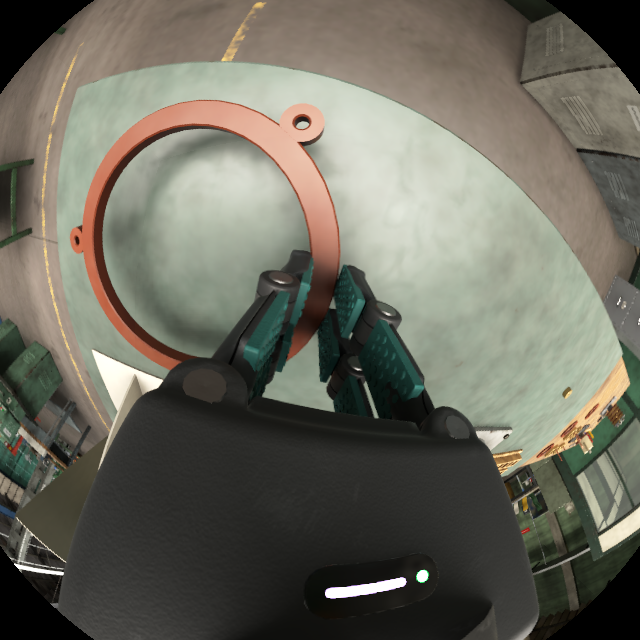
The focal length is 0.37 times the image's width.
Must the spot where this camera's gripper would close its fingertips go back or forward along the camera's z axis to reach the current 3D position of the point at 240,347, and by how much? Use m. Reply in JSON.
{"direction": "back", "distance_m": 0.077}

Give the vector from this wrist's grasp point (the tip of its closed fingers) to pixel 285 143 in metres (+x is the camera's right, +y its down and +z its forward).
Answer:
(-0.015, -0.081, -0.037)

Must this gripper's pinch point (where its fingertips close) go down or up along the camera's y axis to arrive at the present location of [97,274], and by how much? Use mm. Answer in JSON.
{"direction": "up", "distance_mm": 30}

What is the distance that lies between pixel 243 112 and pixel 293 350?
5.76 inches

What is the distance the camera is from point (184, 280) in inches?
7.02

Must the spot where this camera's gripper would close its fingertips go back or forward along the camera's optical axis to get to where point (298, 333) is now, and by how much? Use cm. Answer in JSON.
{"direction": "forward", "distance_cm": 2.0}

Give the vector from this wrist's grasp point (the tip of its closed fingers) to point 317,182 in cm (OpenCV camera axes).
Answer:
(0.1, -6.2, -2.6)

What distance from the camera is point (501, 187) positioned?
0.135m

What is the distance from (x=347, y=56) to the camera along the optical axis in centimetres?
52.6

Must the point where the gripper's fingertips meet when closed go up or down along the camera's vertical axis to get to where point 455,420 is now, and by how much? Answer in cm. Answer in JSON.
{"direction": "down", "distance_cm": 3.0}

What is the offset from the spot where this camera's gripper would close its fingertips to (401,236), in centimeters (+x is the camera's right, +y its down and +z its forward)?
(6.4, -5.8, 3.4)

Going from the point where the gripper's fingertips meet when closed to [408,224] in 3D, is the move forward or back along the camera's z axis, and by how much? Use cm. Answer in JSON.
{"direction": "forward", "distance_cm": 2.9}

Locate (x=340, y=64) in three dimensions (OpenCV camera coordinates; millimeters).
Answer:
(84, -1045, 552)

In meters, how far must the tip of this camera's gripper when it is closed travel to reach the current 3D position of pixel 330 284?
0.017

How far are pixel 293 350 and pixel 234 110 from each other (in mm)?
149

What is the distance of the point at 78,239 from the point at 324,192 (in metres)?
0.196

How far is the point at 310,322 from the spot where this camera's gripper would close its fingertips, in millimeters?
18

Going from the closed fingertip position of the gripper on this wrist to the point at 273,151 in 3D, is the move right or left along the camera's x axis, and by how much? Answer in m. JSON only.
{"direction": "left", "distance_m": 0.021}

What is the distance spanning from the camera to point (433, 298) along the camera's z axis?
191mm

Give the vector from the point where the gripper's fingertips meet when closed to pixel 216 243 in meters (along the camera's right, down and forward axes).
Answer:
(-0.078, -0.054, 0.035)
